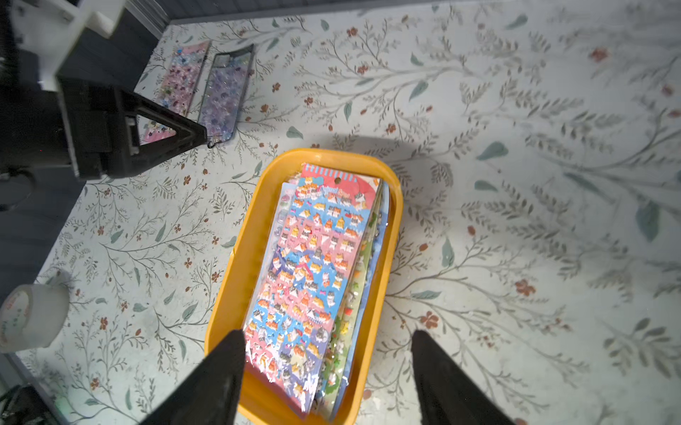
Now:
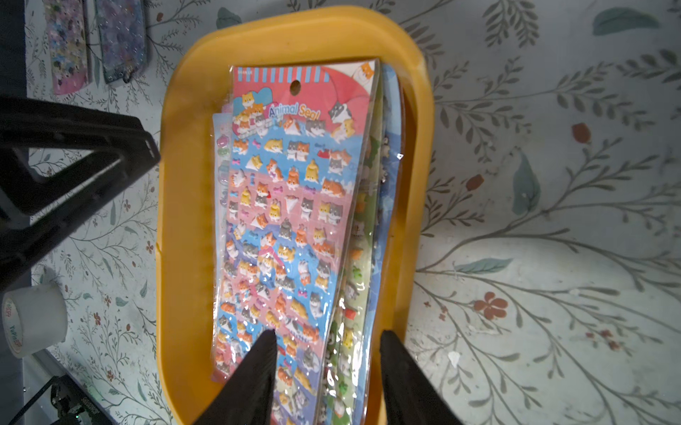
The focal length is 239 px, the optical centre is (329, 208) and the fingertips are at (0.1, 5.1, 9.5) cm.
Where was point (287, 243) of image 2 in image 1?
[317, 261]
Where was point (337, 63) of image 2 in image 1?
[361, 175]
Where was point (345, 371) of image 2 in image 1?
[340, 350]
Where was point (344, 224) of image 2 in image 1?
[355, 252]
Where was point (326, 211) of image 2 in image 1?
[345, 244]
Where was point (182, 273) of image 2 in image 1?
[239, 273]
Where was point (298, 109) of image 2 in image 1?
[337, 191]
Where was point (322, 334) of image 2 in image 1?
[332, 316]
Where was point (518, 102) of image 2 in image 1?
[444, 210]
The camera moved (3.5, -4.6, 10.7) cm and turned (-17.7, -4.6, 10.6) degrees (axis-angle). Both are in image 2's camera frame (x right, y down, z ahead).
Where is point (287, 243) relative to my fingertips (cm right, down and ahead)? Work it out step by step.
Match in image 1: (317, 261)
Lens distortion: small
Corrected for the turn = (317, 261) rotated by (17.7, 4.6, -10.6) degrees = (339, 186)
Shift in y = 186 - 243 = -57 px
Pixels from centre = 186 - 208 = -22 px
Depth = (focal length * move down - pixels from centre * move ahead) / shift = (239 * (-4.6) - (-22) * 10.7) / (-57) = (-1099.4 - (-235.4)) / (-57) = -864 / (-57) = 15.2 cm
Right of the camera = (x - centre x) * depth / focal length = (287 - 329) * 15.2 / 239 = -2.7 cm
Down from the camera = (y - centre y) * depth / focal length = (243 - 208) * 15.2 / 239 = 2.2 cm
Offset = (right, down, depth) - fingertips = (-2.7, 2.2, 15.2) - (0.1, 5.1, 9.5) = (-2.8, -2.9, 5.7) cm
Between the fingers? no
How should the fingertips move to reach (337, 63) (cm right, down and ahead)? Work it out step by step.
Match in image 1: (361, 175)
Lens distortion: small
Corrected for the turn = (361, 175) rotated by (17.7, 4.6, -10.6) degrees = (370, 85)
Shift in x = 370 - 337 = 33 px
Pixels from centre = 370 - 329 = 41 px
Depth = (focal length * move right - pixels from centre * move ahead) / shift = (239 * 3.5 - 41 * 10.7) / 33 = (836.5 - 438.7) / 33 = 397.8 / 33 = 12.1 cm
Right of the camera: about 0.4 cm
Down from the camera: about -6.9 cm
Offset = (right, down, depth) - fingertips = (0.4, -6.9, 12.1) - (0.1, 5.1, 9.5) = (0.3, -12.0, 2.6) cm
Between the fingers? no
